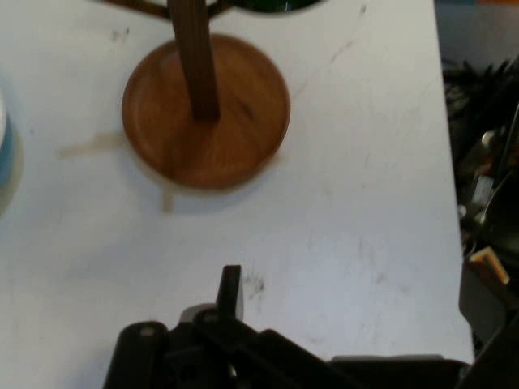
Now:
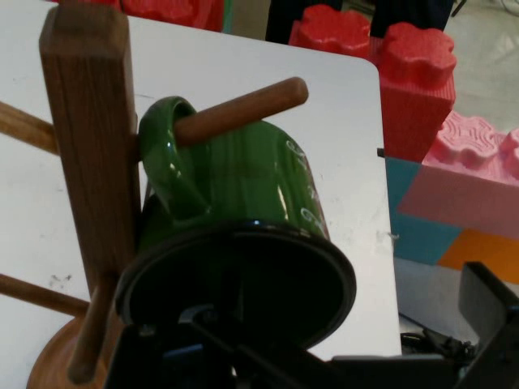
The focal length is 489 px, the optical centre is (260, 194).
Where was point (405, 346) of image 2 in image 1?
[447, 82]
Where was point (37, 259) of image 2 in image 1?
[96, 20]
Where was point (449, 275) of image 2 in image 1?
[492, 11]
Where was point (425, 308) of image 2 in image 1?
[467, 48]
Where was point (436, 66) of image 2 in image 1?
out of view
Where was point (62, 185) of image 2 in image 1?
out of view
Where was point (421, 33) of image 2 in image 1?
out of view
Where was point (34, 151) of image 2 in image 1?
out of view
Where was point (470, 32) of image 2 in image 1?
out of view
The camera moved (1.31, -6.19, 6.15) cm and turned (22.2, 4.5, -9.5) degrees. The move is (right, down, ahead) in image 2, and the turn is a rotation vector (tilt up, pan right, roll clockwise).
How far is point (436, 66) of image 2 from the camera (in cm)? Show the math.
In image 1: out of view, so can't triangulate
Estimated depth ≈ 77.3 cm
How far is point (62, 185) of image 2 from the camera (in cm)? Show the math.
In image 1: out of view, so can't triangulate
Estimated depth ≈ 48.9 cm
